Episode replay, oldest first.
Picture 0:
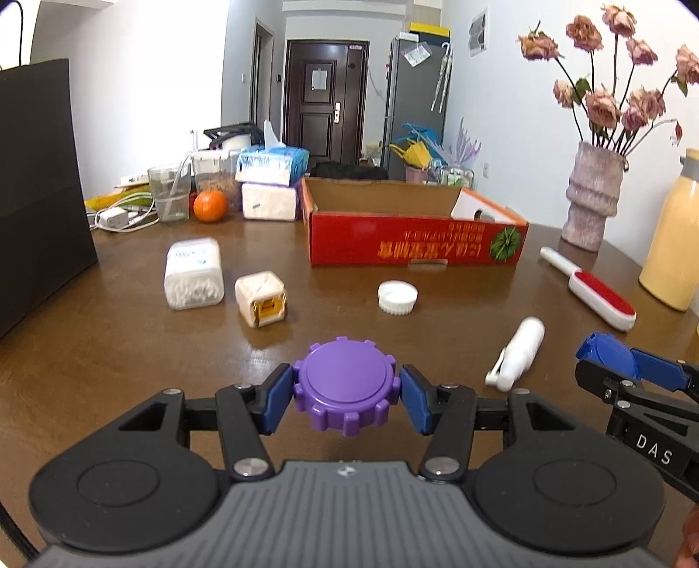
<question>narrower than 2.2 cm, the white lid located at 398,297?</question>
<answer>no</answer>
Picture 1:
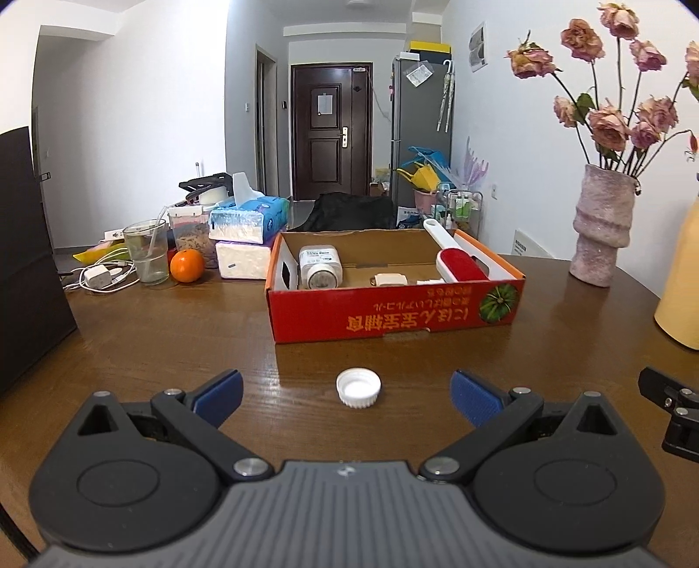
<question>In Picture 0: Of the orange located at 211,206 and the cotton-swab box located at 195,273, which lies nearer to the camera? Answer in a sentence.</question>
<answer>The cotton-swab box is nearer the lens.</answer>
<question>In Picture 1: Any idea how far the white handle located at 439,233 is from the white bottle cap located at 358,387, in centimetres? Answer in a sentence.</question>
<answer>They're about 33.7 cm apart.</answer>
